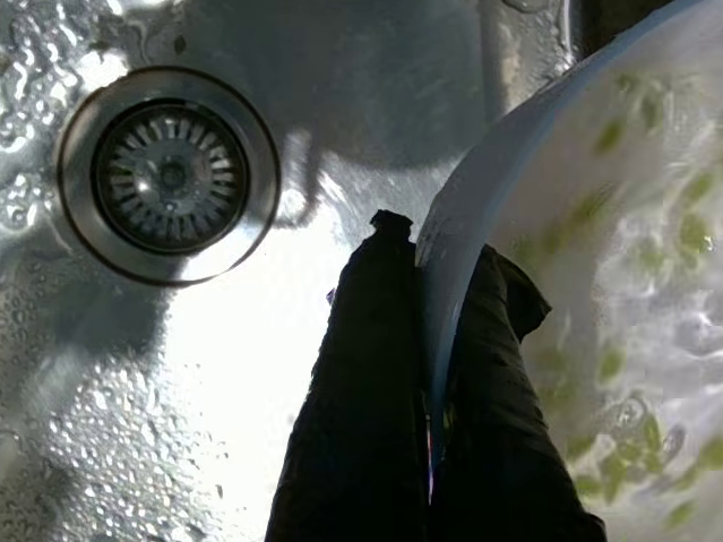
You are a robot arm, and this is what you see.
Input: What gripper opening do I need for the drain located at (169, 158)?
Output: 11.0 centimeters.
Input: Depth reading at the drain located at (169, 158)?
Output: 38.4 centimeters.
